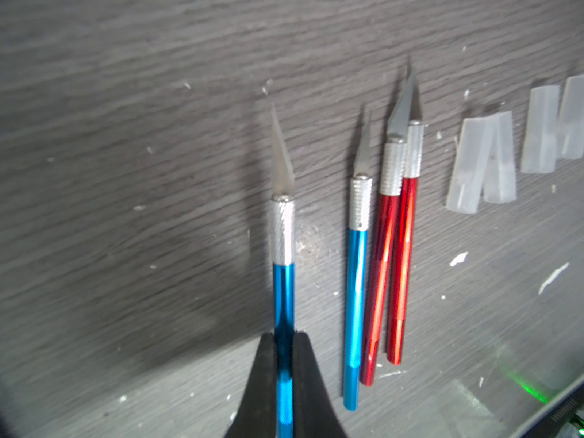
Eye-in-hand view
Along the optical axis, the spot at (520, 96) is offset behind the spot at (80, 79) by 0.07 meters.
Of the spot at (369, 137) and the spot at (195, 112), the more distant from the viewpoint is the spot at (369, 137).
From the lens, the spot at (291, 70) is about 0.08 meters away.
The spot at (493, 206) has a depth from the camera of 0.14 meters.
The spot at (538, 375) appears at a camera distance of 0.23 meters.
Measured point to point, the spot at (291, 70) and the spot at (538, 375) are 0.32 meters apart.
